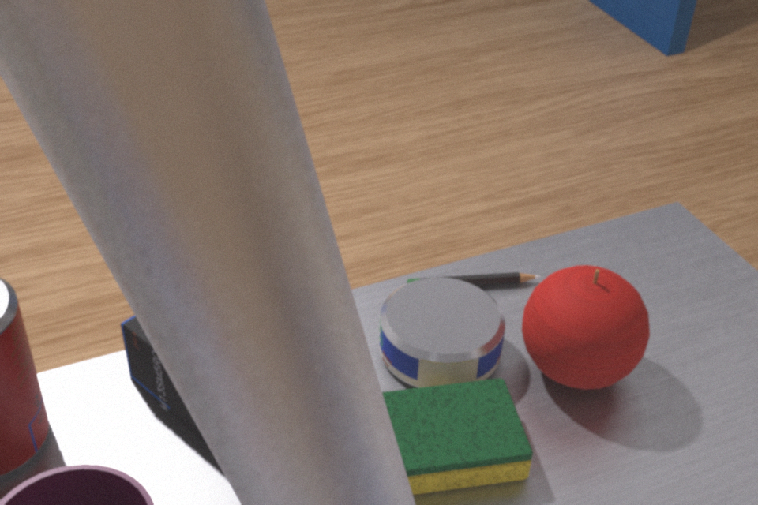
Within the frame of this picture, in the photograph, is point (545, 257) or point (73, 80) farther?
point (545, 257)

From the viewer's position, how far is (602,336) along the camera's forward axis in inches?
24.26

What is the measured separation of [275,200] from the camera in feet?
0.647

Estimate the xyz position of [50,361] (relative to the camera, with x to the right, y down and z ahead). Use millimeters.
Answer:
(-563, 188, 1697)

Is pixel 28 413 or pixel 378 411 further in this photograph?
pixel 28 413

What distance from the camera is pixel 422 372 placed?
646mm

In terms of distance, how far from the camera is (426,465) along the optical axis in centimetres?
58.0

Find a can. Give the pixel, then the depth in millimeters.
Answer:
(440, 332), 654 millimeters

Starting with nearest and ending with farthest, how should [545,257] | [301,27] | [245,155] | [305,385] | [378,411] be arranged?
[245,155] < [305,385] < [378,411] < [545,257] < [301,27]

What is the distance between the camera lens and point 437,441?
59.4 centimetres

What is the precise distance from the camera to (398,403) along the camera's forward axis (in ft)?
2.025

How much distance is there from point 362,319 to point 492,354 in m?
0.107

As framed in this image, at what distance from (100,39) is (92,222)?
0.049 m

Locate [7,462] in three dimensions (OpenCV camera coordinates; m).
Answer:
(-0.220, 0.125, 0.586)

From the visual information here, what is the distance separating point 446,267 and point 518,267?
5.6 cm

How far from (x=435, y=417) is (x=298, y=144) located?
42.9 centimetres

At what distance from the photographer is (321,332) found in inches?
8.98

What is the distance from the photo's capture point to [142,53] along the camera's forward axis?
0.529ft
